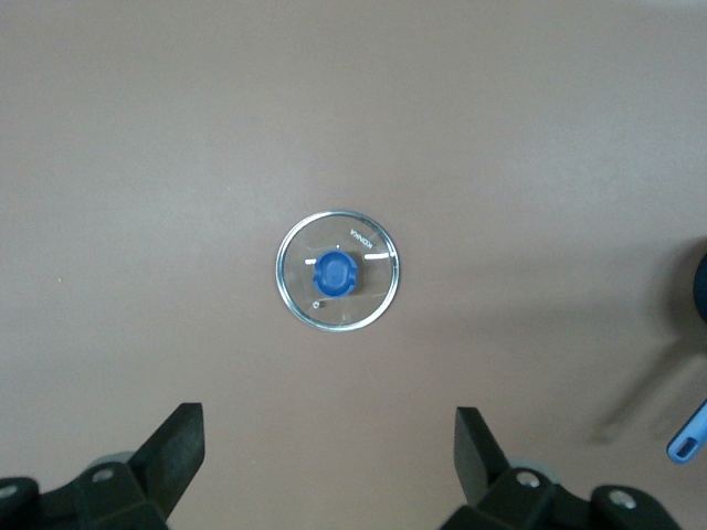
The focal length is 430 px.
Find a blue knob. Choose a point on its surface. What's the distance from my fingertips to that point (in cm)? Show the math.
Where the fingertips would meet: at (330, 431), depth ≈ 16.4 cm
Blue knob: at (335, 267), depth ≈ 55.6 cm
Forward = object depth − fingertip depth = 55.6 − 16.4 = 39.2 cm
Right of the fingertips ≈ -1.8 cm
Down from the fingertips ≈ -6.5 cm
Distance = √(forward² + right² + down²) = √(39.2² + (-1.8)² + (-6.5)²) = 39.8 cm
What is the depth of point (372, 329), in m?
0.614
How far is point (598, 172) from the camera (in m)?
0.584
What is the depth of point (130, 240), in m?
0.615
